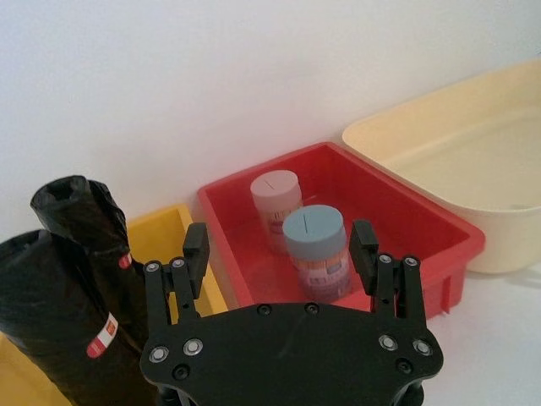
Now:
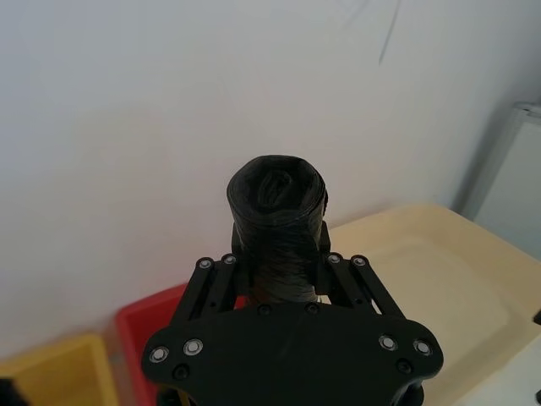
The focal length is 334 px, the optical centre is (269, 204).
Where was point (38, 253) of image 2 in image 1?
[119, 121]
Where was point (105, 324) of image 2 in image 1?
[187, 199]
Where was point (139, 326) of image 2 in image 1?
[217, 201]
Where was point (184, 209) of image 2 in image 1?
[233, 81]
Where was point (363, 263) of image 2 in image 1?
on the gripper
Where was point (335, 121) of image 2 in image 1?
out of view
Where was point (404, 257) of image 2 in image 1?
[499, 132]
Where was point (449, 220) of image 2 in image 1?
out of view
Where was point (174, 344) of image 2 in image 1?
on the gripper
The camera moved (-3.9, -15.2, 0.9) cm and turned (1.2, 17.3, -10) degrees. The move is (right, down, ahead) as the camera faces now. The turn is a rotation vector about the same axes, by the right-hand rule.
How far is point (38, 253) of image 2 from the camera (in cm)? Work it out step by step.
In image 1: (119, 121)
Lens distortion: small
Corrected for the turn = (119, 121) rotated by (-1.2, -17.3, 10) degrees = (-2, 72)
Shift in y = 72 − 253 = -181 px
Pixels from centre = 72 − 204 = -132 px
Depth = (focal length × move down − pixels from centre × move ahead) / shift = (334 × (-15.2) − (-132) × 0.9) / (-181) = (-5076.8 − (-118.8)) / (-181) = -4958 / (-181) = 27.4 cm
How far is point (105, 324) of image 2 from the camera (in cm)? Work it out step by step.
In image 1: (187, 199)
Lens distortion: small
Corrected for the turn = (187, 199) rotated by (-1.2, -17.3, 10) degrees = (70, 180)
Shift in y = 180 − 324 = -144 px
Pixels from centre = 180 − 204 = -24 px
Depth = (focal length × move down − pixels from centre × move ahead) / shift = (334 × (-15.2) − (-24) × 0.9) / (-144) = (-5076.8 − (-21.6)) / (-144) = -5055.2 / (-144) = 35.1 cm
